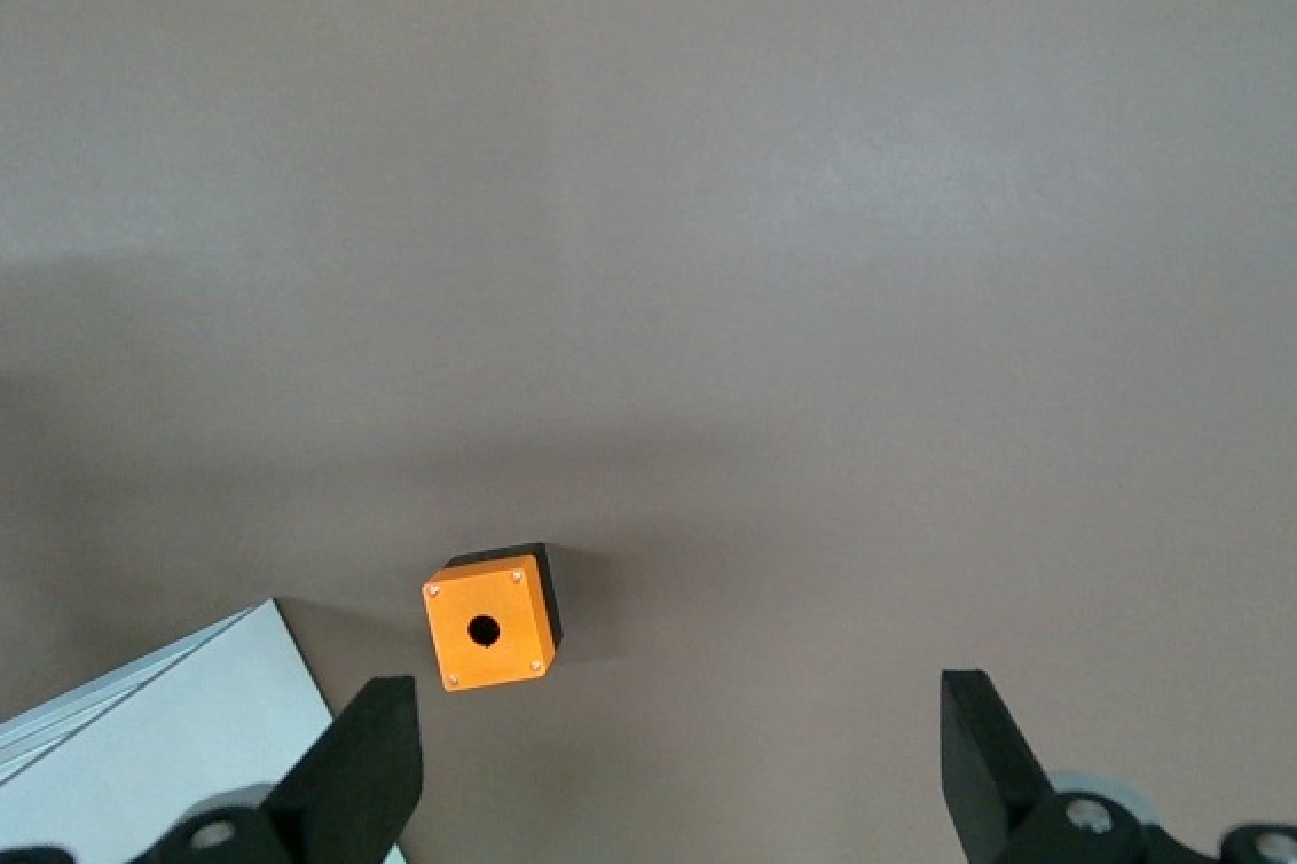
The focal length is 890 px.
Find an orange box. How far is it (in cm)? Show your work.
Location: (491, 601)
Edge pixels: (482, 554), (503, 680)
Apparent size = sqrt((503 - 482)^2 + (680 - 554)^2) = 128 px
Actual size: about 8.7 cm
Depth = focal length * actual size / apparent size = 890 * 8.7 / 128 = 60.5 cm
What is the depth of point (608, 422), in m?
0.647
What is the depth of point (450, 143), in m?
0.630
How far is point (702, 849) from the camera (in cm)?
67.9
